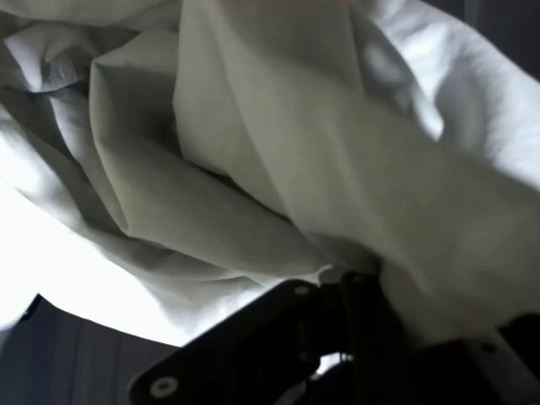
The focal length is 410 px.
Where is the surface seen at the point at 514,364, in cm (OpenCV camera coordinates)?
(4.8, 3.2, 7.8)

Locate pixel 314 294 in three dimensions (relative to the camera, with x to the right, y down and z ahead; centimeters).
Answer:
(1.2, 2.6, 11.5)

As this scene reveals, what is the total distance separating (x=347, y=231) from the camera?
0.128 meters

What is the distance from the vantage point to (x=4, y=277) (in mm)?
363

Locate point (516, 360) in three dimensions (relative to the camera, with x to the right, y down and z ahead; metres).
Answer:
(0.049, 0.031, 0.079)

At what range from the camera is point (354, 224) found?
12.5 centimetres

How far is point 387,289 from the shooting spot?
113mm

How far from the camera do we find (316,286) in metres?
0.119

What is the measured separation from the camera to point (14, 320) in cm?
38.9

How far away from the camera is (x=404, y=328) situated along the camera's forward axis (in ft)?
0.308

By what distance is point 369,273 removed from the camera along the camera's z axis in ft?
0.414

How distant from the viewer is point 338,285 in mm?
126
